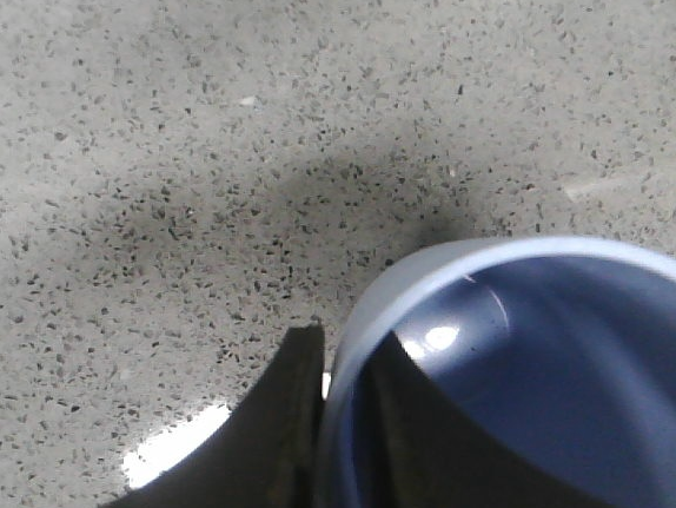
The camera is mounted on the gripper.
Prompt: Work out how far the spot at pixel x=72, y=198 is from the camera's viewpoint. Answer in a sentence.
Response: From the viewpoint of this photo, the spot at pixel x=72, y=198 is 7.4in away.

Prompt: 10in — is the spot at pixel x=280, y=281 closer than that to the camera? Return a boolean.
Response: True

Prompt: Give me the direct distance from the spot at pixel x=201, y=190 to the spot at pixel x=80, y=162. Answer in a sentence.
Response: The straight-line distance between the spot at pixel x=201, y=190 and the spot at pixel x=80, y=162 is 1.5in.

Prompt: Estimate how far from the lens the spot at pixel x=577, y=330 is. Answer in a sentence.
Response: In camera coordinates, the spot at pixel x=577, y=330 has a depth of 6.1in.

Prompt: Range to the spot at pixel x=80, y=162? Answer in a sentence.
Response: The z-distance from the camera to the spot at pixel x=80, y=162 is 7.4in.

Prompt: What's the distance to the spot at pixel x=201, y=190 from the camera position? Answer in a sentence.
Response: The camera sees the spot at pixel x=201, y=190 at a depth of 7.6in.

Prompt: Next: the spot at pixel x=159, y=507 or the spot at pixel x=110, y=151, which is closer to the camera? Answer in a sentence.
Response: Of the two, the spot at pixel x=159, y=507 and the spot at pixel x=110, y=151, the one nearest the camera is the spot at pixel x=159, y=507.

